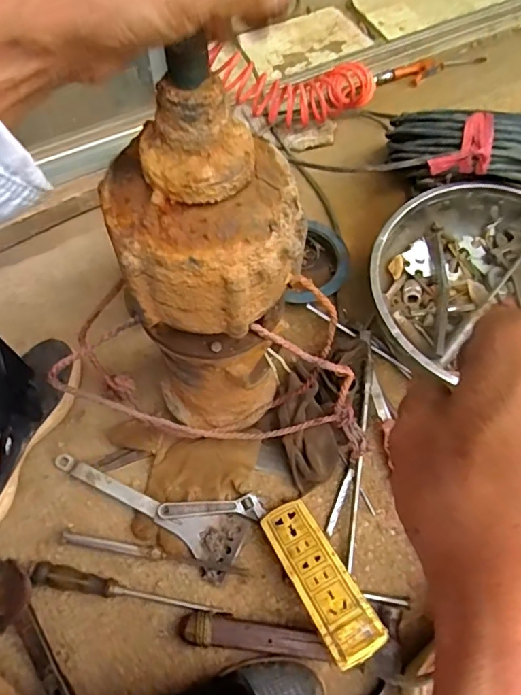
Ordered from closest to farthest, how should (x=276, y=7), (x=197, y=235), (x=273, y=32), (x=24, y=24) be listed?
(x=24, y=24) → (x=276, y=7) → (x=197, y=235) → (x=273, y=32)

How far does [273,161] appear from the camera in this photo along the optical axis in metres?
0.41

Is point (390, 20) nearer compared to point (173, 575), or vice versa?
point (173, 575)

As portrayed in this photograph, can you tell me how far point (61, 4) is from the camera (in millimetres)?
246

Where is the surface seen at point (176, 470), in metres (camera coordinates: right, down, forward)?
(-0.111, 0.163, 0.684)

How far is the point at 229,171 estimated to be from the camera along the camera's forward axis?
14.00 inches

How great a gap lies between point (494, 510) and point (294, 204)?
31.6 centimetres

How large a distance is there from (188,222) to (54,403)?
42.8cm

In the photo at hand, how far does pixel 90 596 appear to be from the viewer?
63.6cm

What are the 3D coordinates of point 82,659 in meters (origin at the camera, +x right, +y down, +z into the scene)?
(-0.207, 0.363, 0.602)

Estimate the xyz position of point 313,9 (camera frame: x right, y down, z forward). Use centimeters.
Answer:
(12.7, -80.7, 123.7)

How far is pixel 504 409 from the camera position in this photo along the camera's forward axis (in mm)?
142

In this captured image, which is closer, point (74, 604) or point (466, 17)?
point (74, 604)

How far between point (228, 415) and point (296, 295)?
229 mm

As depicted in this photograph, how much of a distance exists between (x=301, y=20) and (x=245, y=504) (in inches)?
44.09

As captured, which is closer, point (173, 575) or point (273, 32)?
point (173, 575)

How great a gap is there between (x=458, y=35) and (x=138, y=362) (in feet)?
3.55

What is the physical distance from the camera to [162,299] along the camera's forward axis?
1.353 feet

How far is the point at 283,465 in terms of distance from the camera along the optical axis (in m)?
0.70

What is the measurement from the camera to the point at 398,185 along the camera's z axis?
90.7 cm

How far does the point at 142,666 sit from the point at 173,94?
0.60 m

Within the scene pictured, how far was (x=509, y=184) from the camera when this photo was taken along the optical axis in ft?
2.39

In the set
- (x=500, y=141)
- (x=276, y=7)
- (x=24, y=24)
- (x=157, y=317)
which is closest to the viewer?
(x=24, y=24)
